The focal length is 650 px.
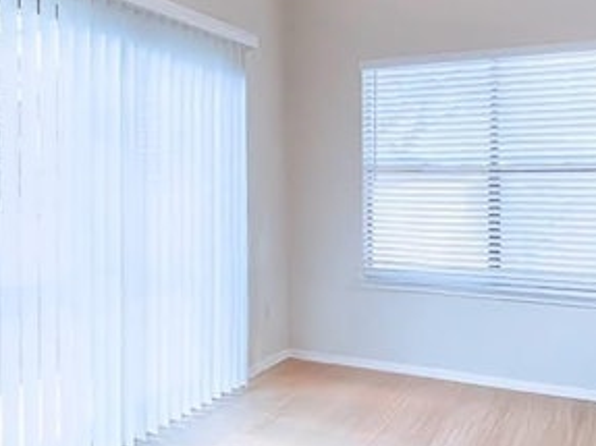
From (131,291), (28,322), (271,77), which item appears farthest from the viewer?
(271,77)

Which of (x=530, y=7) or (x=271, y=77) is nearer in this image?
(x=530, y=7)

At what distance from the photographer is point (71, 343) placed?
2956 millimetres

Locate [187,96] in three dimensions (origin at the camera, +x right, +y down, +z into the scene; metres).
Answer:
(-0.57, -0.69, 3.60)

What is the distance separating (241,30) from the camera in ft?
13.3

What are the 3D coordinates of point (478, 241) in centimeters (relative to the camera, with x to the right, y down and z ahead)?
(119, 12, 412)

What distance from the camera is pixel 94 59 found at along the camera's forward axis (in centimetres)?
300

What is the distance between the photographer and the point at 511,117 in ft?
13.0

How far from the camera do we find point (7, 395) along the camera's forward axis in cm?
266

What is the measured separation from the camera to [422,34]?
4.21 metres

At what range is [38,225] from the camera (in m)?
2.76

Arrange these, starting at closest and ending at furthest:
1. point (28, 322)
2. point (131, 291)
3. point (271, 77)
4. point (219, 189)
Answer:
point (28, 322), point (131, 291), point (219, 189), point (271, 77)

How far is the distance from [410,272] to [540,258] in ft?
2.93

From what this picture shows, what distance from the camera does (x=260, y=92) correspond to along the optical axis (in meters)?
4.46

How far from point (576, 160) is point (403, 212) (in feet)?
3.89

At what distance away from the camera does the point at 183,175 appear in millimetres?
3573

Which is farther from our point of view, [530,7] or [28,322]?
[530,7]

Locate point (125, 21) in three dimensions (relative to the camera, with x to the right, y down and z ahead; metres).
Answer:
(-0.79, -0.95, 3.17)

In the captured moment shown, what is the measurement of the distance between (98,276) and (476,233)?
231 cm

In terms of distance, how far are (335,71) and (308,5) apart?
52 cm

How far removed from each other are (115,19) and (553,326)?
2964 millimetres

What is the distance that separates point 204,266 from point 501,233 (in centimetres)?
185

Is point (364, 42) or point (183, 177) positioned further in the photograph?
point (364, 42)
